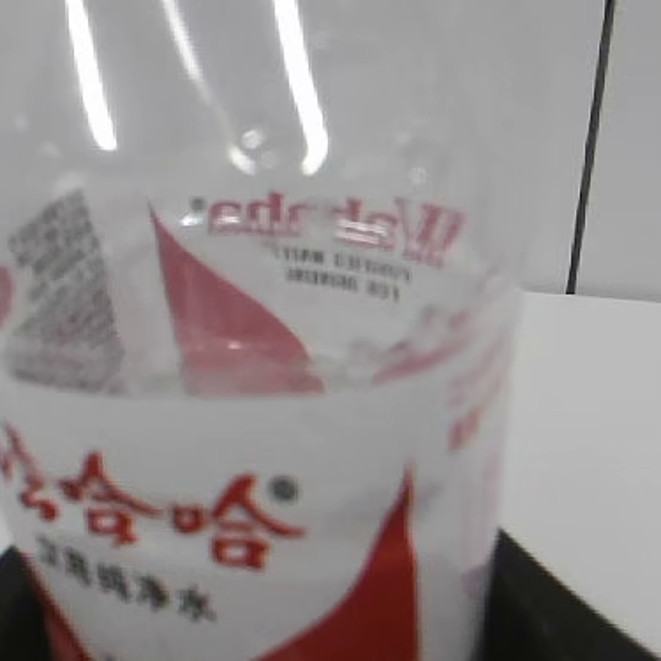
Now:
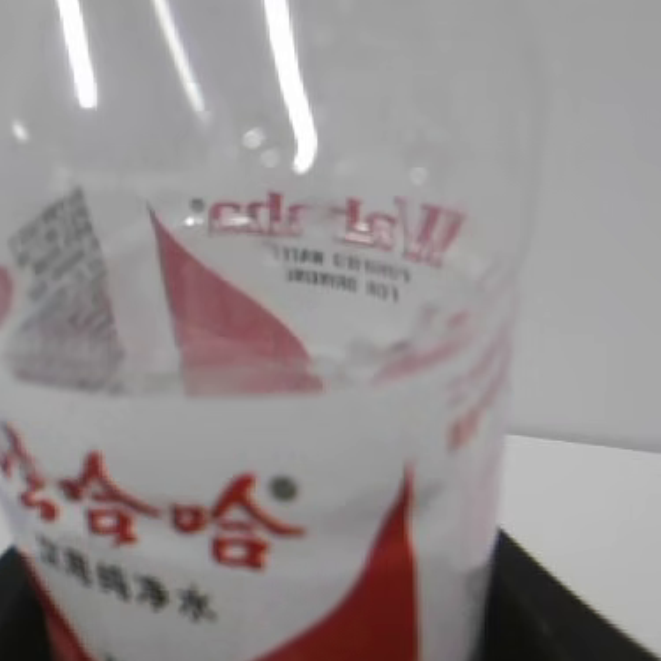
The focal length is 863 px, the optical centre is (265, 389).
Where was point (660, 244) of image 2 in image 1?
[529, 115]
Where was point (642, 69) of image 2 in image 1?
out of view
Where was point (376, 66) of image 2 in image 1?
out of view
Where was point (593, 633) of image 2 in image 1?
on the gripper
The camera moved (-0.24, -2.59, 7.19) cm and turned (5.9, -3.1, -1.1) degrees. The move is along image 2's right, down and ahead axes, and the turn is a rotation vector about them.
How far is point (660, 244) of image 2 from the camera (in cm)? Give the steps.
In image 1: (529, 115)
Lens distortion: small
Without the rotation = (529, 115) rotated by (-5.9, 3.1, 1.1) degrees = (578, 212)
Disparity in x = 578 − 660 = -82 px
Pixels from centre = 578 − 265 = 313 px
Depth = (focal length × move right − pixels from centre × move ahead) ÷ disparity = (863 × (-0.24) − 313 × 7.19) ÷ (-82) = (-207.12 − 2250.47) ÷ (-82) = -2457.59 ÷ (-82) = 30.0 cm
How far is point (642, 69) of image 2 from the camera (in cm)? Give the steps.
In image 1: out of view, so can't triangulate
Depth ≈ 28.1 cm
